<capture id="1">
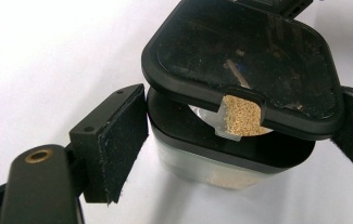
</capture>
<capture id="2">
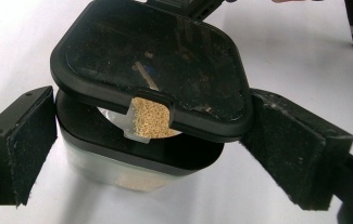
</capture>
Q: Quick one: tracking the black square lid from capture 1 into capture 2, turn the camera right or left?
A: left
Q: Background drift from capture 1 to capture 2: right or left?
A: left
